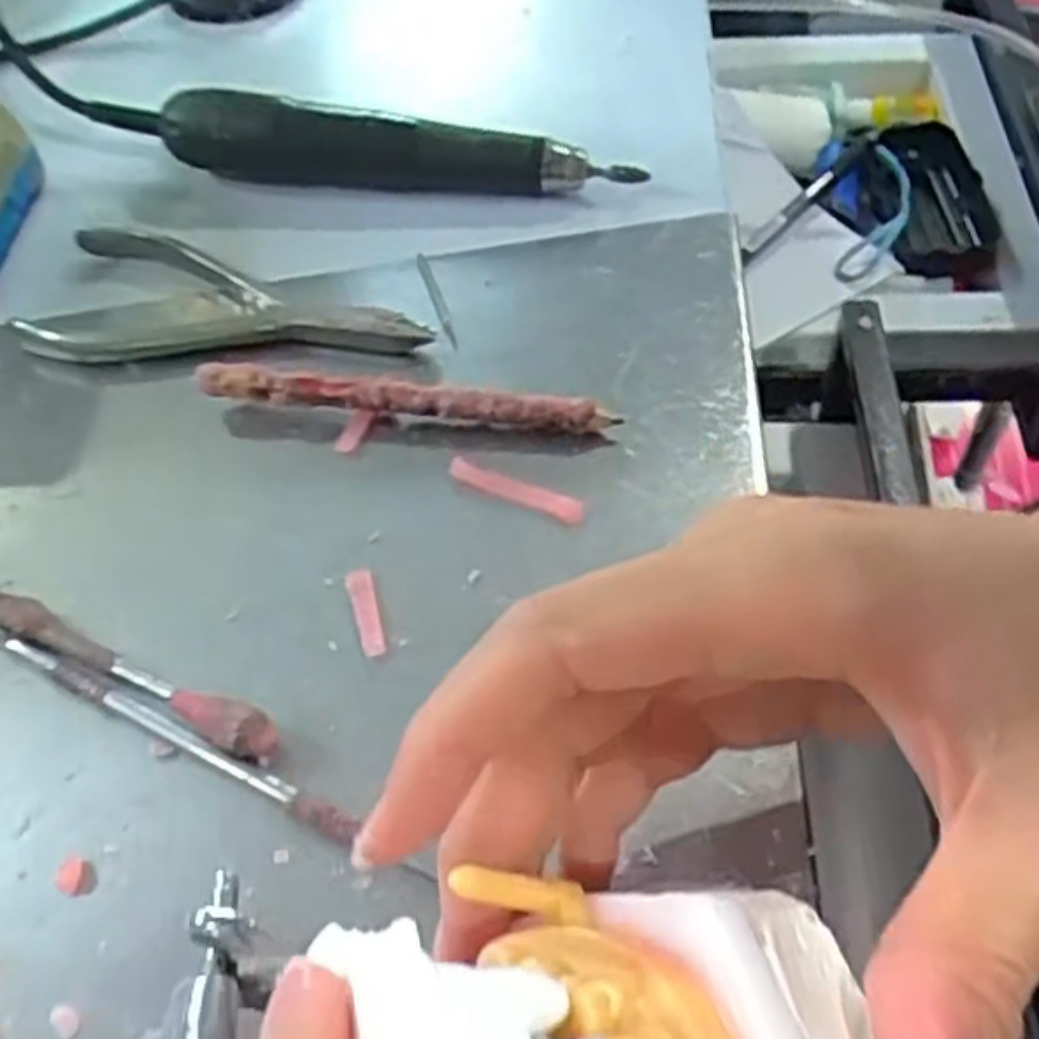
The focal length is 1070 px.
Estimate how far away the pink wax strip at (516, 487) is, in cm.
29.2
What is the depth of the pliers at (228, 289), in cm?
34.3
